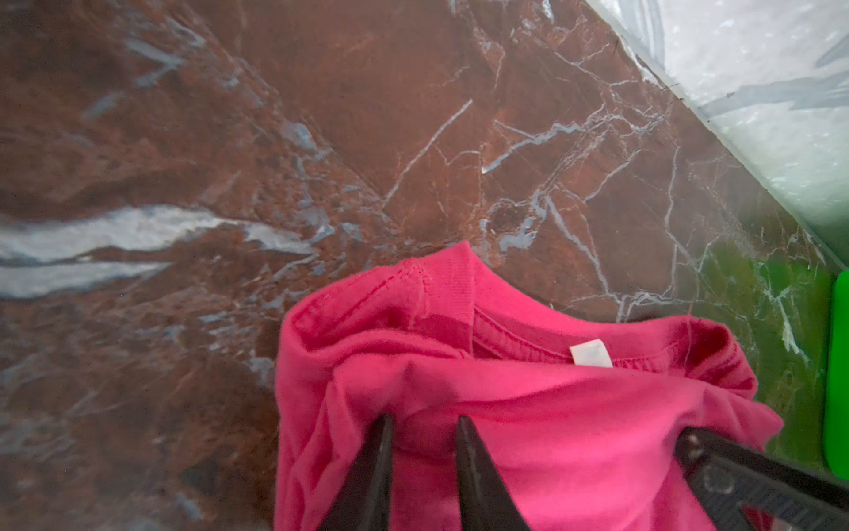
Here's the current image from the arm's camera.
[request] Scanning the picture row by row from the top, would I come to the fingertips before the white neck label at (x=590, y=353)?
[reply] No
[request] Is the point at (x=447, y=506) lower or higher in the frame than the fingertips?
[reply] Lower
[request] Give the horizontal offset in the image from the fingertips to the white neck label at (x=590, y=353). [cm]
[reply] Right by 8 cm
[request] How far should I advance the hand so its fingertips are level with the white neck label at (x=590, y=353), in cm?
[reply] 4 cm
